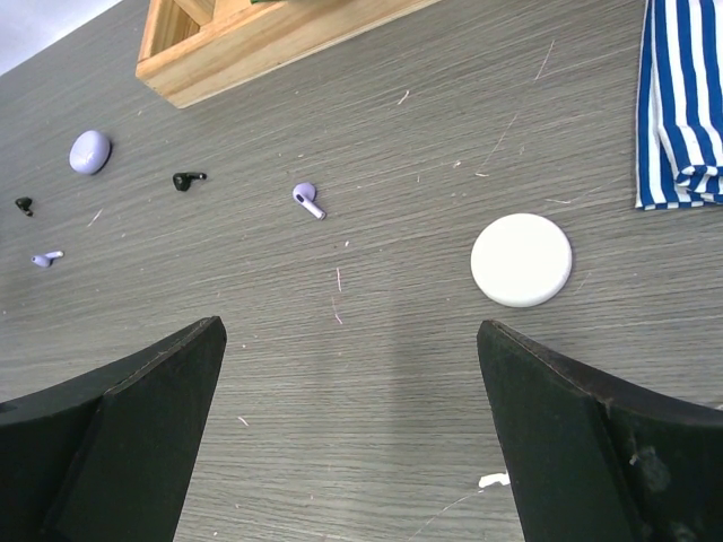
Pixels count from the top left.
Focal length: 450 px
Prompt: Quick check: fingertips to the lilac earbud near (305, 192), along the approach axis, how far?
A. 9.5 inches B. 4.5 inches C. 6.5 inches D. 3.1 inches
Response: C

Prompt: Gripper pointing at the lilac earbud near (305, 192) with under 1.7 inches of offset from its axis?
A. Yes B. No
Response: B

Prompt: How far sideways must you move the gripper to be aligned with the small black plastic earbud near (182, 180)?
A. 5.9 inches right B. 5.9 inches left
Response: B

Prompt: Give the depth of the small black plastic earbud near (182, 180) relative to the camera.
A. 22.5 inches B. 15.3 inches
Response: B

